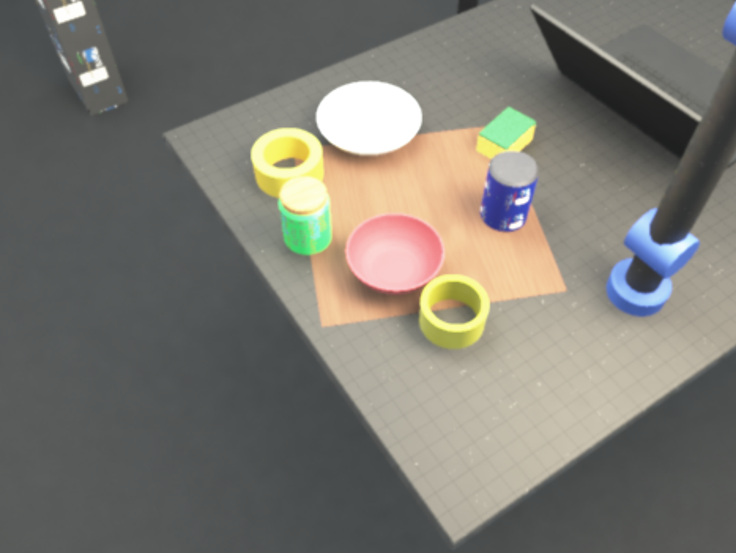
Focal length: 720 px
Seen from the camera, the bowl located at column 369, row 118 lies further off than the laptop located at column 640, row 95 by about 0.17 metres.
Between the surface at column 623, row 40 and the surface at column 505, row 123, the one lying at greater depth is the surface at column 623, row 40.
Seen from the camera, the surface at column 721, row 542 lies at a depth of 1.54 metres.
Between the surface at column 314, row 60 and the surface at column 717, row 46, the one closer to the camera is the surface at column 717, row 46.
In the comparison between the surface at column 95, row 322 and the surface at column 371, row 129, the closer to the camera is the surface at column 371, row 129.
